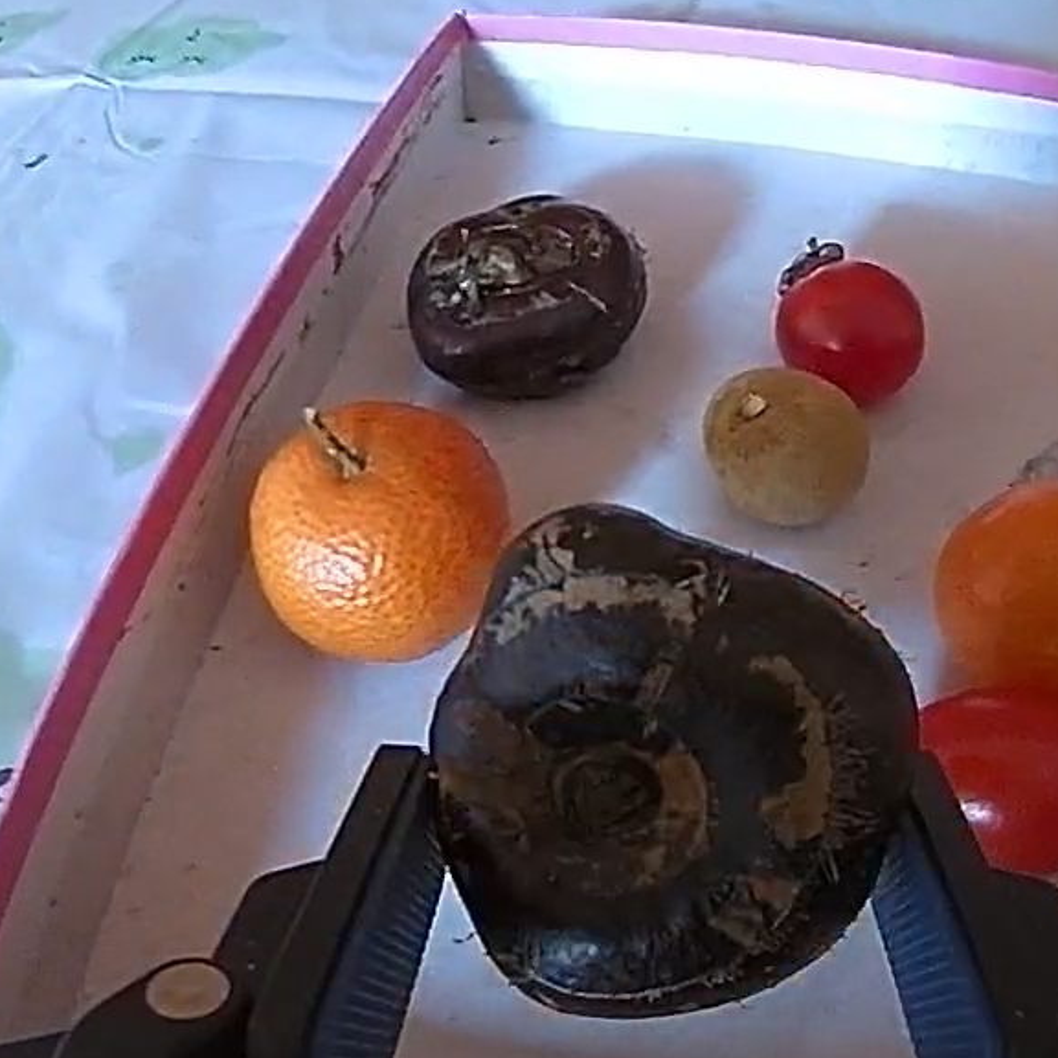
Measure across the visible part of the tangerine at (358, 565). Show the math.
Actual span ≈ 3.9 cm
Opposite edges: (321, 655), (424, 407)
Apparent span = √((424 − 321)² + (655 − 407)²) = 269 px
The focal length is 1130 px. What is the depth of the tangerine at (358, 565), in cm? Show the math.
Distance from the camera = focal length × actual span ÷ apparent span = 1130 × 3.9 ÷ 269 = 16.4 cm
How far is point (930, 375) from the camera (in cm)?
22.5
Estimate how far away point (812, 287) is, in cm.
20.6
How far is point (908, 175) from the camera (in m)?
0.275
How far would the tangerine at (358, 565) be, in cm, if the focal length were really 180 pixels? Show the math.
Distance from the camera = focal length × actual span ÷ apparent span = 180 × 3.9 ÷ 269 = 2.6 cm
